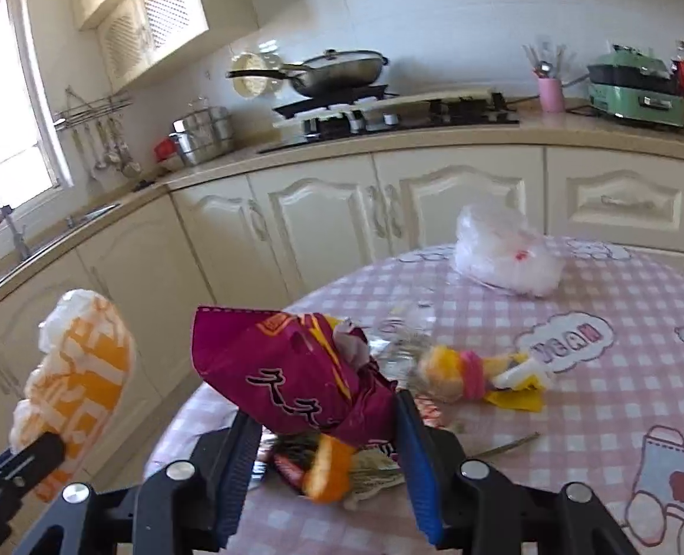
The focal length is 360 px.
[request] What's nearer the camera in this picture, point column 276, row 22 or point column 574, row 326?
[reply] Point column 574, row 326
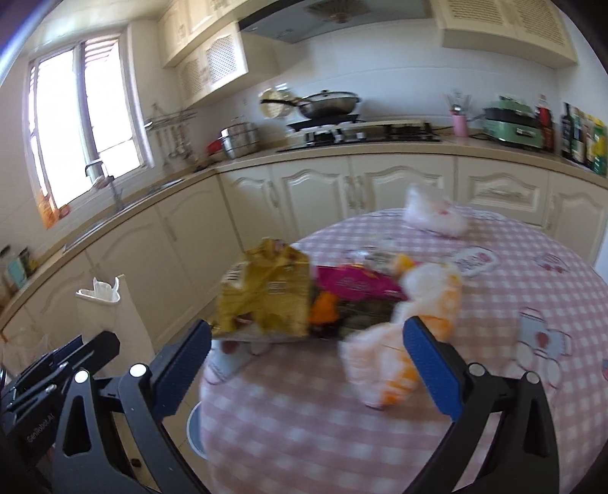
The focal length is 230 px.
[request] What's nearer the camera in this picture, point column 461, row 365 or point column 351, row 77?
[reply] Point column 461, row 365
